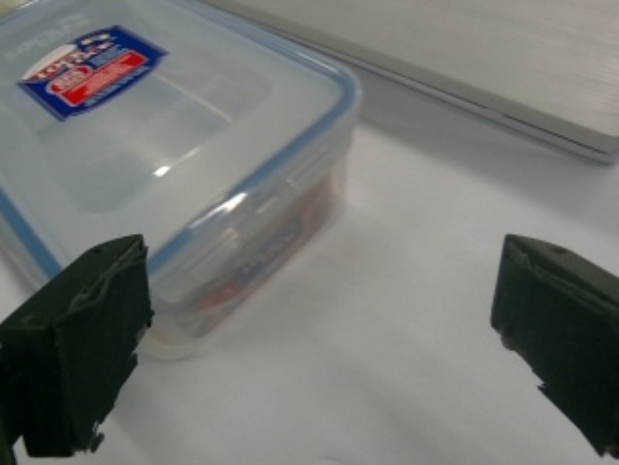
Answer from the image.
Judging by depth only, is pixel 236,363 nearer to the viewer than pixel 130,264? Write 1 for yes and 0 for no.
0
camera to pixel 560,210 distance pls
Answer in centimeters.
19.5 cm
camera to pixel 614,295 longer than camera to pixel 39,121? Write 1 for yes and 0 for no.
0
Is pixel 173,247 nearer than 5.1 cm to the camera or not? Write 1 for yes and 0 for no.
0
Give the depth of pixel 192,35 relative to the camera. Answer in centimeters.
17.3 cm
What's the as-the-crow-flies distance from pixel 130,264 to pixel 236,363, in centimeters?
9.8 cm
